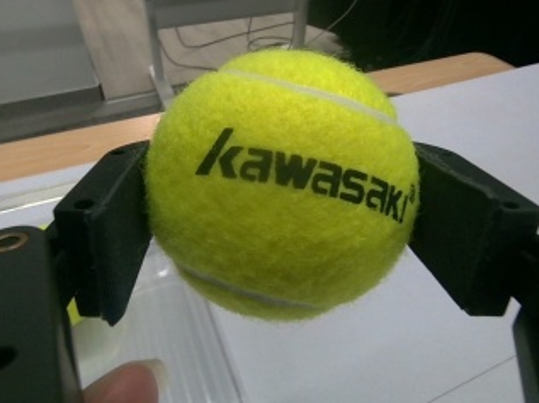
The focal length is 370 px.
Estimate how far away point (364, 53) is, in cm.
187.1
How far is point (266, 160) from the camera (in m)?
0.061
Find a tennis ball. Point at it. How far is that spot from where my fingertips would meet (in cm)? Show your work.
Where the fingertips would meet: at (269, 183), depth ~ 10.8 cm
Tennis ball: at (281, 165), depth ~ 6.1 cm
Ahead = object depth - fingertip depth = 6.1 - 10.8 = -4.7 cm
Right of the fingertips ~ 0.0 cm
Down from the fingertips ~ -0.1 cm
Straight-line distance = sqrt(ahead**2 + right**2 + down**2) = sqrt((-4.7)**2 + 0.0**2 + (-0.1)**2) = 4.7 cm
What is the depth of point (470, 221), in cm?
7.7
